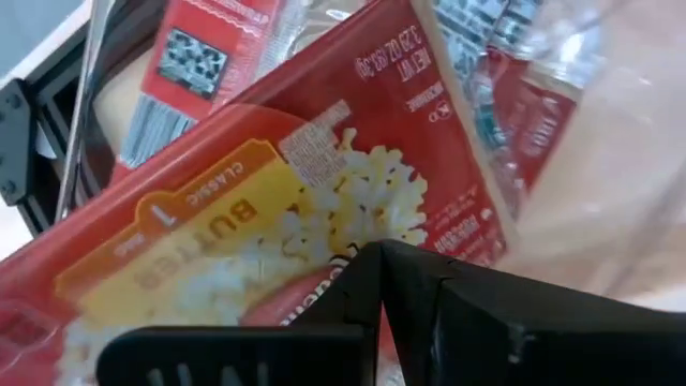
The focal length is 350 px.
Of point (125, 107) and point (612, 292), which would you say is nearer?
point (612, 292)

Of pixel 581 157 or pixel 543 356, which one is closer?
pixel 543 356

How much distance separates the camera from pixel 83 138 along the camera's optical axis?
0.746 feet

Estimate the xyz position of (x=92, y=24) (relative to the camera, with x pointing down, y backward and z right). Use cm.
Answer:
(-10.9, -21.7, -16.0)

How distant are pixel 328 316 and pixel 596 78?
167mm

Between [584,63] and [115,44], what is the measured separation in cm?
26.3

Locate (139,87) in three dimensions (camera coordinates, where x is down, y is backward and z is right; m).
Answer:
(-0.069, -0.219, -0.131)

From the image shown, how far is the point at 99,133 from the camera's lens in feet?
0.75

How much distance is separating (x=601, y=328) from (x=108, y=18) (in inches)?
10.90

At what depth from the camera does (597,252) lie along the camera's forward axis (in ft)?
0.54

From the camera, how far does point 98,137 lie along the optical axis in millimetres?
227

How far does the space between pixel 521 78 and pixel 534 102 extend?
0.039ft

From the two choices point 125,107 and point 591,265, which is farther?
point 125,107

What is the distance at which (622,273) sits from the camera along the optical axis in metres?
0.16

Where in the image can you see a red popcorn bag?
[247,214]

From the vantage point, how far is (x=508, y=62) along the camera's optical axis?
15.4 centimetres

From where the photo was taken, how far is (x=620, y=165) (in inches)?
6.19

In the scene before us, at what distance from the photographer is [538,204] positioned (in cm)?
16.9
